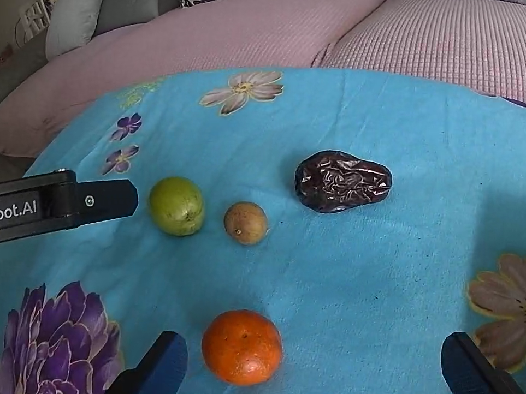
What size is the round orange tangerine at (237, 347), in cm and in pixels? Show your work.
True span ≈ 3.6 cm
Edges: (201, 347), (282, 347)
Span in the image = 282 - 201 = 81 px
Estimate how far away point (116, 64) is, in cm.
53.0
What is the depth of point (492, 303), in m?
0.151
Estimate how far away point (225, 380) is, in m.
0.137
